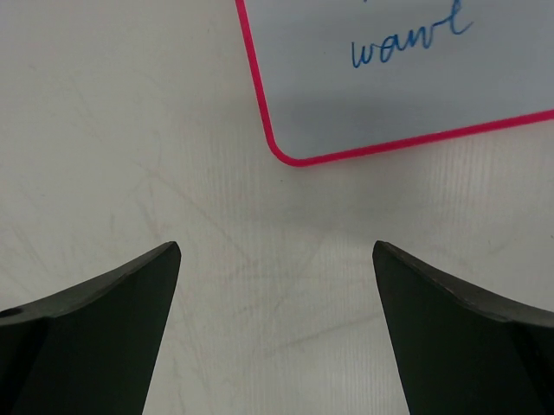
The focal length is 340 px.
Still short of the whiteboard at pixel column 358, row 77 after the jaws advance 6.5 cm straight ahead? (Y/N)
Y
Left or right of the gripper: the writing at pixel column 421, row 36?
right
Is the gripper pointing at the whiteboard at pixel column 358, row 77 tightly enough, meaning within 2 cm? (Y/N)
N
Along the approach axis only, how far from the fingertips to the writing at pixel column 421, row 36? Give it in cm. Roughly is fine.
14
